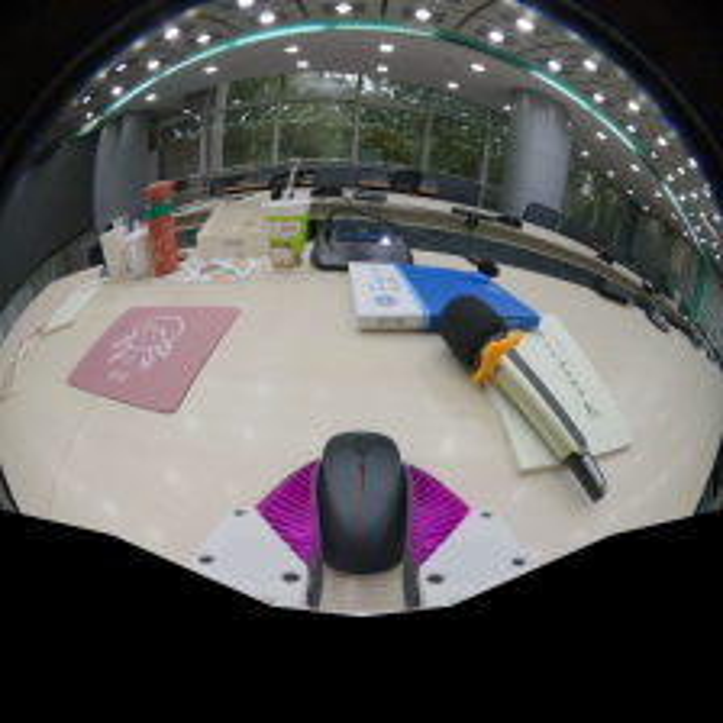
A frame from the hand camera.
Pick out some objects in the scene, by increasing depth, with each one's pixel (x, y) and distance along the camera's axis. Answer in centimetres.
- black conference microphone: [472, 330]; 27.7 cm
- pink mouse pad: [150, 356]; 29.1 cm
- pale green notepad: [550, 350]; 35.4 cm
- blue and white book: [385, 295]; 39.7 cm
- green snack container: [285, 217]; 43.5 cm
- red bottle: [162, 240]; 46.3 cm
- black foam microphone: [485, 266]; 48.7 cm
- beige storage box: [237, 227]; 58.4 cm

